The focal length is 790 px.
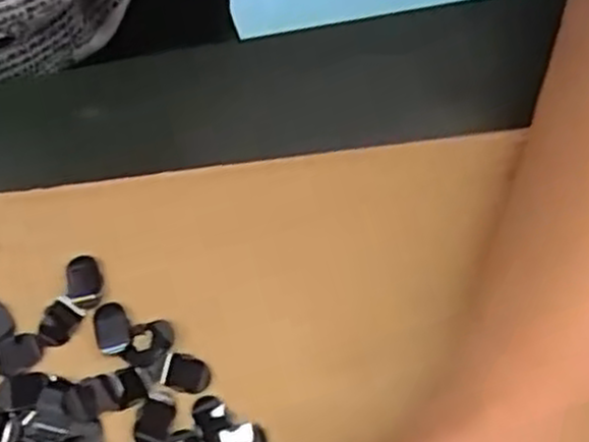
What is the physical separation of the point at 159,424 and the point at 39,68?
24.4 centimetres

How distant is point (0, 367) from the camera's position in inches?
10.88

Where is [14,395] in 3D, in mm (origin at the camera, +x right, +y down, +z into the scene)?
(-101, 63, 275)

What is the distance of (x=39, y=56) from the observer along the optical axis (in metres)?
0.432

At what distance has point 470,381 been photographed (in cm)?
24.4

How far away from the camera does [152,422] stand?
278mm

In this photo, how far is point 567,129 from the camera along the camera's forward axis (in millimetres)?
289

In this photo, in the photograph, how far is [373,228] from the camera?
32.0 cm

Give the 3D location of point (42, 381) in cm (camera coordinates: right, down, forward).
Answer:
(-9.2, 5.8, 27.9)

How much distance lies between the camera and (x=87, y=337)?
0.928 feet

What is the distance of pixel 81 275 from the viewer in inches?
11.30

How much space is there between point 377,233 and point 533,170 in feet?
0.208

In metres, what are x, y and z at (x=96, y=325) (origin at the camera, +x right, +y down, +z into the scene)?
(-0.073, 0.038, 0.284)

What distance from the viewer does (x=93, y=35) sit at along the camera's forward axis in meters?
0.455

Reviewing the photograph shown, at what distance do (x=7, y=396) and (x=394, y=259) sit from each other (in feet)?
0.506
